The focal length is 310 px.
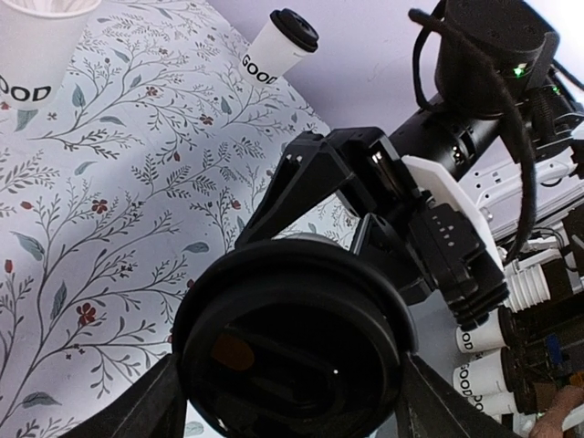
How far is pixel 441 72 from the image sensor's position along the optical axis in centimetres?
15.4

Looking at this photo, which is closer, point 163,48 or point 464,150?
point 464,150

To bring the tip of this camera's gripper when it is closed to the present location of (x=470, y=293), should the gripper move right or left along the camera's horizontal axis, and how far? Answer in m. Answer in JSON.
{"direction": "right", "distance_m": 0.064}

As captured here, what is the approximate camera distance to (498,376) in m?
0.41

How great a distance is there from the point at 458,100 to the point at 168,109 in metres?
0.29

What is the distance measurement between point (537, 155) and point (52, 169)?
0.38 m

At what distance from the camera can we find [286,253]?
0.303ft

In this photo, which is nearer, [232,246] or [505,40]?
[505,40]

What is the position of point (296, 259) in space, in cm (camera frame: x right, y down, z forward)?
(0.2, 1.4, 9.3)

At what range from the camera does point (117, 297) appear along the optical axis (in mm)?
201

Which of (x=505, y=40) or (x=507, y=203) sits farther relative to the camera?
(x=507, y=203)

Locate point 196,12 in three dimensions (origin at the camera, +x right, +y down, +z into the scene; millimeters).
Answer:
(-168, -366, 465)

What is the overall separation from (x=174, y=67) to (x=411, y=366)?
1.352ft

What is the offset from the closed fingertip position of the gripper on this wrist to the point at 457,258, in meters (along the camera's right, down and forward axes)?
(0.060, -0.036, 0.006)

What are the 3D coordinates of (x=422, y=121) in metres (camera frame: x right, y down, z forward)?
(0.086, -0.060, 0.184)

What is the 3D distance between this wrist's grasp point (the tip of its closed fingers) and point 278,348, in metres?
0.01

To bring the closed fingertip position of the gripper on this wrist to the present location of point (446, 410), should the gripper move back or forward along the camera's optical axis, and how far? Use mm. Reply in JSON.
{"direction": "back", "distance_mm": 36}

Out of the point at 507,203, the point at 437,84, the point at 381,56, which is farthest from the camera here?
the point at 507,203

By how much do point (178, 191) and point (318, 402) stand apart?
0.24 metres

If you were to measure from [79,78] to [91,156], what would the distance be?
0.10 m

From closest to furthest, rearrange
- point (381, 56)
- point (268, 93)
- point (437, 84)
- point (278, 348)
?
point (278, 348), point (437, 84), point (268, 93), point (381, 56)

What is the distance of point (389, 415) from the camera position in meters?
0.09

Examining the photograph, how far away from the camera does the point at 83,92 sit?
25.0cm

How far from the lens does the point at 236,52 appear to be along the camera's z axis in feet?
1.58

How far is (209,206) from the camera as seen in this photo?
0.30 meters

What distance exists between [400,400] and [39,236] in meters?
0.24

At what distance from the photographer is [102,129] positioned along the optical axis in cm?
25.1
